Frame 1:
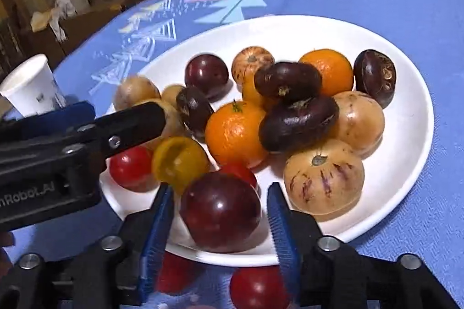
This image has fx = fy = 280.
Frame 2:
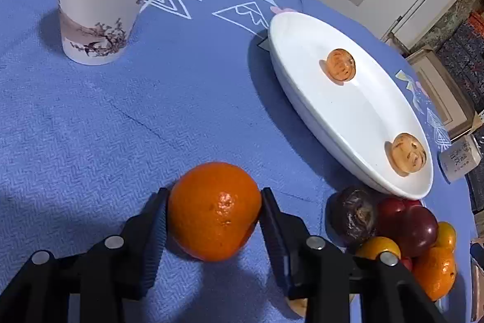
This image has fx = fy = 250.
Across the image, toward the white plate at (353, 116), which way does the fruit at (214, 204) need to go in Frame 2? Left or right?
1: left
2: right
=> 2
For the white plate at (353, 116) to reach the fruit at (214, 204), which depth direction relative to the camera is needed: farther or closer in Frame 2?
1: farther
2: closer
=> 2
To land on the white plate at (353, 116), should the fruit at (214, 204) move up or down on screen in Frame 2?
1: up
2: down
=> 1
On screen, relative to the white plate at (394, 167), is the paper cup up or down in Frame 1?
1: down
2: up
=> 2
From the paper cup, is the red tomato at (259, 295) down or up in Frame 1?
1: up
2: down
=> 2
